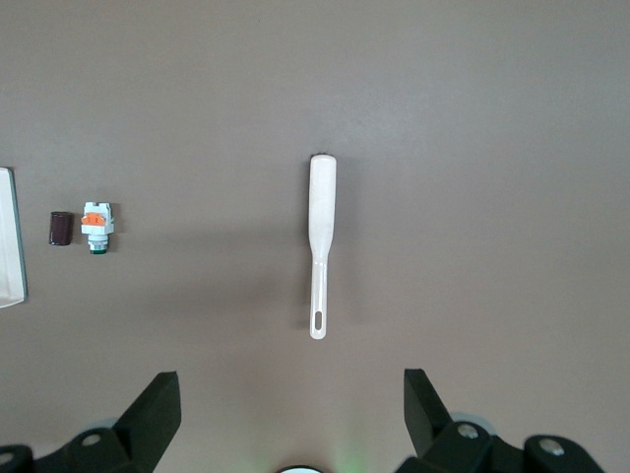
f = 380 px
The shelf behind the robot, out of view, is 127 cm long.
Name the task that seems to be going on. Possibly picking up objects
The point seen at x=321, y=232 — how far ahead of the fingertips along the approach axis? 426 millimeters.
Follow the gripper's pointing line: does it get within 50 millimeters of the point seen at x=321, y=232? Yes.
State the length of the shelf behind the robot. The shelf behind the robot is 127 cm long.
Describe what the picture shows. Two black gripper fingers reach in above a plain grey surface holding a long white utensil-like object with a slotted handle, a small dark cylinder, a small white and orange toy-like item, and part of a white object at the left edge.
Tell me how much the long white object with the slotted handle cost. The photo can't show what the long white object cost.
